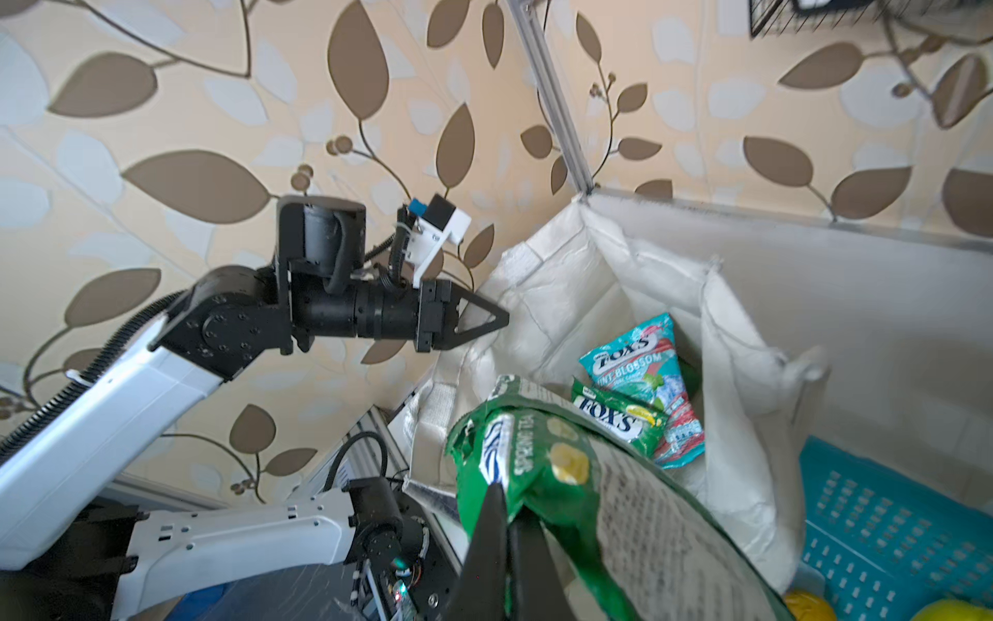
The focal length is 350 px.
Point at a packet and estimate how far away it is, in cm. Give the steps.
Position in the image: (632, 365)
Endpoints: (623, 335), (690, 461)
Apparent size = sqrt((690 - 623)^2 + (461 - 335)^2) = 143 px
True size ≈ 16.0 cm
Distance from the camera = focal length * true size / apparent size = 350 * 16.0 / 143 = 39.2 cm
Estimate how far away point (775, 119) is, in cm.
51.9
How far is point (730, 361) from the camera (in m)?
0.252
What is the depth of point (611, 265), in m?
0.410
